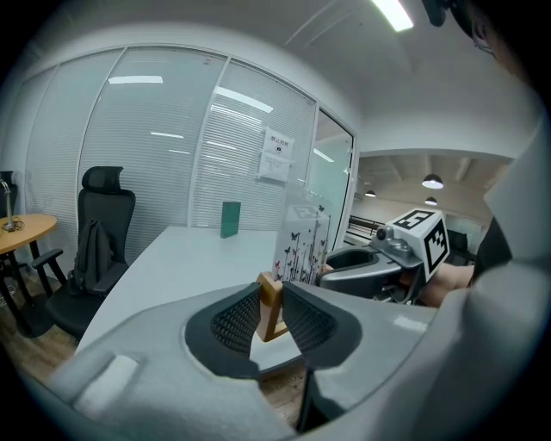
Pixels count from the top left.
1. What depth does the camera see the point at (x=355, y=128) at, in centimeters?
169.0 cm
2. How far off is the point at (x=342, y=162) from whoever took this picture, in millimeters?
1757 mm
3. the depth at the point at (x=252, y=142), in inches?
41.7 in
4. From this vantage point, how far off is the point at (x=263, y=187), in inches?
47.3 in
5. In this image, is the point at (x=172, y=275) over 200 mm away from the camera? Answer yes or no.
yes
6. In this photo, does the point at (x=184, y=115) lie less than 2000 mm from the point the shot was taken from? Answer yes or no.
yes
